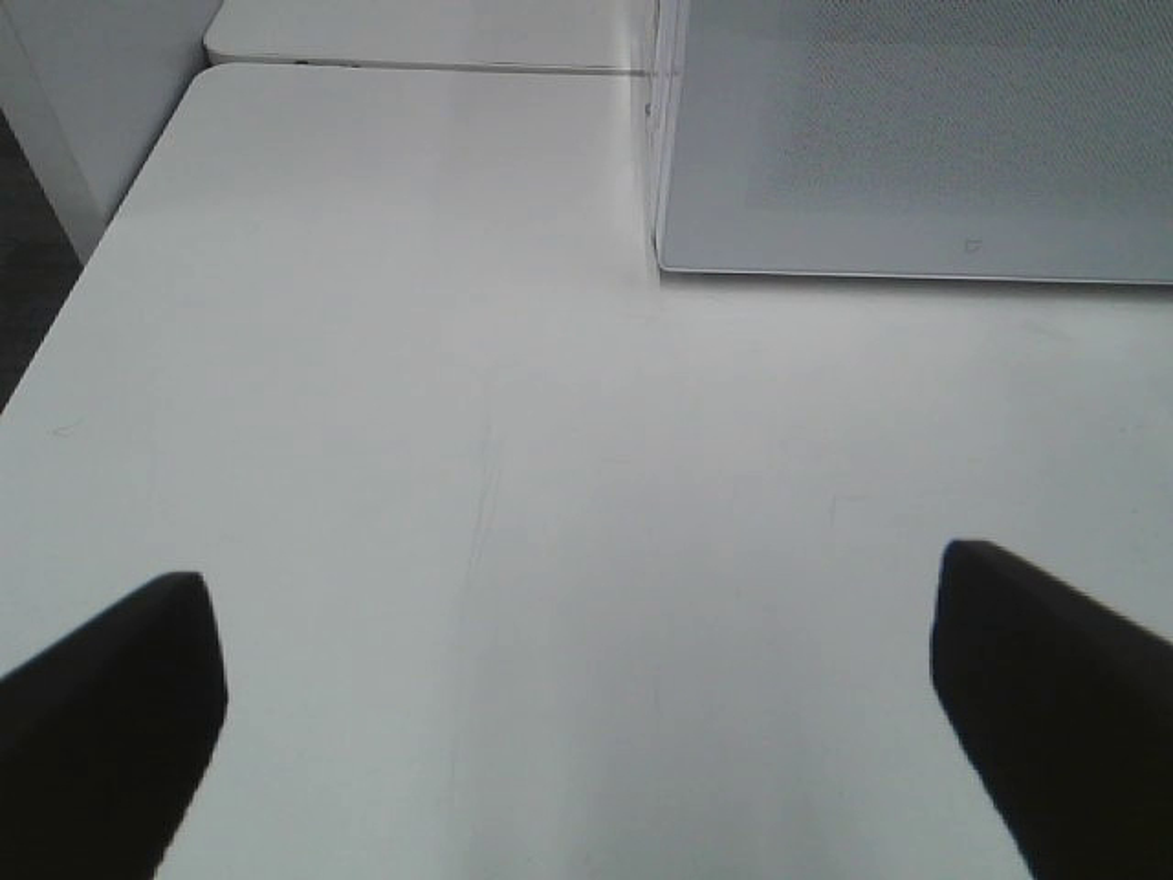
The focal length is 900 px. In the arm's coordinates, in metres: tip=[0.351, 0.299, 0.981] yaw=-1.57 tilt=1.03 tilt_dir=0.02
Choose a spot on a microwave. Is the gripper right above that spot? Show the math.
Microwave: pixel (909, 138)
Where the gripper would land: below the image
Offset right in the image: about 0.169 m
Offset up in the image: about 0.349 m
Image right, in the arm's axes = (cos(yaw), sin(yaw)) = (cos(-1.57), sin(-1.57)) = (0.001, -1.000)
Image up, in the arm's axes = (-sin(yaw), cos(yaw)) = (1.000, 0.001)
Move = offset right * image right + offset up * image up = 0.169 * (0.001, -1.000) + 0.349 * (1.000, 0.001) = (0.349, -0.169) m
New position = tip + move = (0.351, 0.299) + (0.349, -0.169) = (0.700, 0.130) m
Distance to move = sqrt(0.349^2 + (-0.169)^2) = 0.388 m
Lined up (within 0.02 m)? 0.388 >= 0.02, so no
